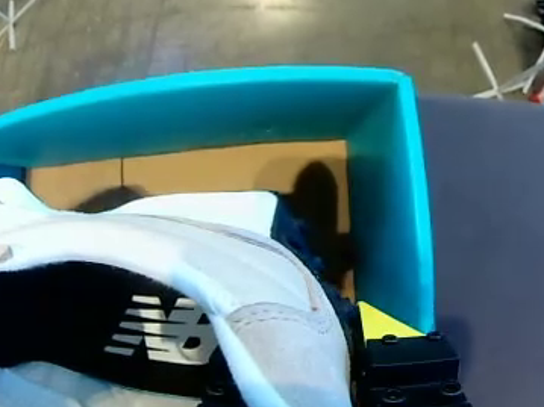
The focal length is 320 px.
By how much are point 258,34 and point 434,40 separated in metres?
0.719

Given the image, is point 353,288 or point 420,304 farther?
point 353,288

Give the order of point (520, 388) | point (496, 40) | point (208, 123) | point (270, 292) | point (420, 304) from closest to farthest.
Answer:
point (270, 292), point (420, 304), point (208, 123), point (520, 388), point (496, 40)

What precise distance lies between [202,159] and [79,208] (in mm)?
142

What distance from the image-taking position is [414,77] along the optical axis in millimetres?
1065

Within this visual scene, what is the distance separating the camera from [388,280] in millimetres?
186

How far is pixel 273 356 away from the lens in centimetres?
6.9

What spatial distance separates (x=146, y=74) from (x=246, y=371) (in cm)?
123.6

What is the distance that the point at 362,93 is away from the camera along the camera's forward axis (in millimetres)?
158

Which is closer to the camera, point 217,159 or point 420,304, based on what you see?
point 420,304

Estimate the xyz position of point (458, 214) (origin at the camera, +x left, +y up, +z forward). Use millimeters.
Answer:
(-184, -12, 279)

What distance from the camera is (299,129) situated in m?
0.236

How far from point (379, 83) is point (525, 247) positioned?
288 millimetres

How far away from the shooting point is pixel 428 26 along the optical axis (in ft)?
3.504

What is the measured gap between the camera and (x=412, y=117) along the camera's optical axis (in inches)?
5.53

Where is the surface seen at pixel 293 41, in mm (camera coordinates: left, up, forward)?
(-58, 598, 1077)

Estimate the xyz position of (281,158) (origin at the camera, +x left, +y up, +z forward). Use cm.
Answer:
(-0.8, 3.9, 27.7)

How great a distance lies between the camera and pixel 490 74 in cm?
105.7

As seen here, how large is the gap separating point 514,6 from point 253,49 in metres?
1.379

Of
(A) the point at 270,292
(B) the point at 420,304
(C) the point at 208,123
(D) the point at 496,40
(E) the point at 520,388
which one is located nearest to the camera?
(A) the point at 270,292

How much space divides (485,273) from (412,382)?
0.911 feet

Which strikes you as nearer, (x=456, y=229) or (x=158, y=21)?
(x=456, y=229)

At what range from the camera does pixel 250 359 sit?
69 millimetres
